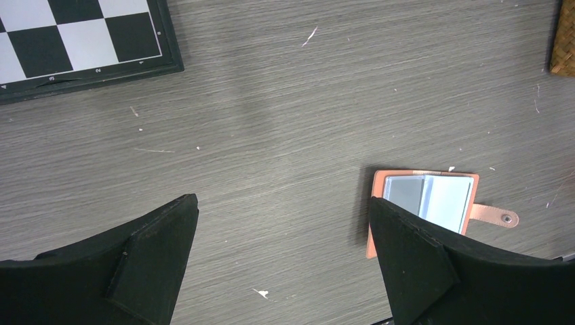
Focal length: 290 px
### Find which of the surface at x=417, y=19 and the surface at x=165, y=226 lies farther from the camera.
surface at x=417, y=19

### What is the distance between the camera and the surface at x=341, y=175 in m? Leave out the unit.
0.339

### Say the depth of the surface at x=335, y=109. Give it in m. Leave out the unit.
0.320

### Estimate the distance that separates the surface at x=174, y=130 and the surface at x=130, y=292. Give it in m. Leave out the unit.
0.225

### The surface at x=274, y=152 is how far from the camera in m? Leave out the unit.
0.315

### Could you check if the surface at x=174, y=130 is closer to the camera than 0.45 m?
Yes.

